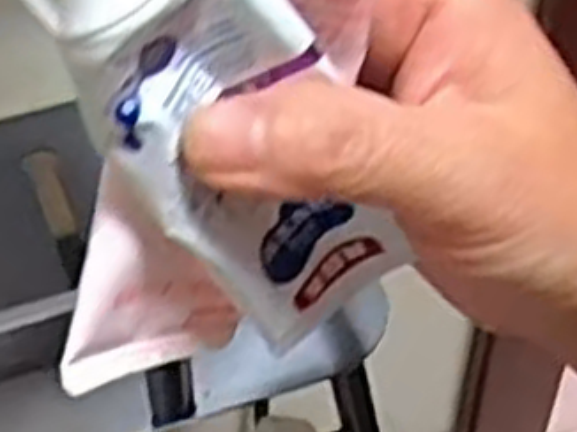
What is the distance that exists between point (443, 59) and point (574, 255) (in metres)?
0.049

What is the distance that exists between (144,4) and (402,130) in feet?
0.195

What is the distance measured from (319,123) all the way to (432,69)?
1.49 inches

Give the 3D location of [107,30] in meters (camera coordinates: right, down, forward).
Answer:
(-0.030, -0.030, 0.202)

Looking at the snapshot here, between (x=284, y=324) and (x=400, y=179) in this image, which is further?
(x=284, y=324)

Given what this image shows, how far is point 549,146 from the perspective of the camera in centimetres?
25.6

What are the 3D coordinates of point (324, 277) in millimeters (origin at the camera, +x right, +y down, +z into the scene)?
(8, 14, 287)

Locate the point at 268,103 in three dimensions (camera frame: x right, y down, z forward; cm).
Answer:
(-0.4, -2.1, 23.2)

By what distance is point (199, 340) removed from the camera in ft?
0.938

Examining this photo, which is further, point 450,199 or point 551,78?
point 551,78

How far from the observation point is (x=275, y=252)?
271 millimetres

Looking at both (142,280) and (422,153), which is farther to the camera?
(142,280)

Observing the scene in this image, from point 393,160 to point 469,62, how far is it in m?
0.037

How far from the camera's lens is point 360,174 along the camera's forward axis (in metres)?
0.233

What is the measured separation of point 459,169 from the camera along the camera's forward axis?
0.239 m

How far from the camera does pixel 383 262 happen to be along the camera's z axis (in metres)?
0.288

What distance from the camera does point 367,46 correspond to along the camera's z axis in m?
0.257

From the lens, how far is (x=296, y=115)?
231 millimetres

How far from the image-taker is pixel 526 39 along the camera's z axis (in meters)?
0.265

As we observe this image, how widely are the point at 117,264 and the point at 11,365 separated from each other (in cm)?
5.7
